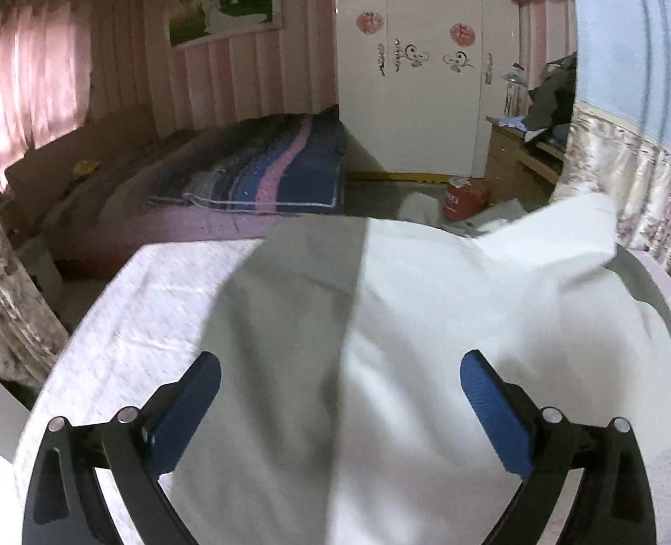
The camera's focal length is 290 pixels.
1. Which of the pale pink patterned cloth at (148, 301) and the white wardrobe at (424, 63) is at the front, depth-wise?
The pale pink patterned cloth, by the look of it.
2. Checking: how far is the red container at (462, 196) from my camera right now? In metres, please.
It's roughly 1.770m from the lens.
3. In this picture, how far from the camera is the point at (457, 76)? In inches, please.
Estimated at 73.6in.
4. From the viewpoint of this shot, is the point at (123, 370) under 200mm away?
No.
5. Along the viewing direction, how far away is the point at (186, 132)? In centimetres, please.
I'd say 249.1cm.
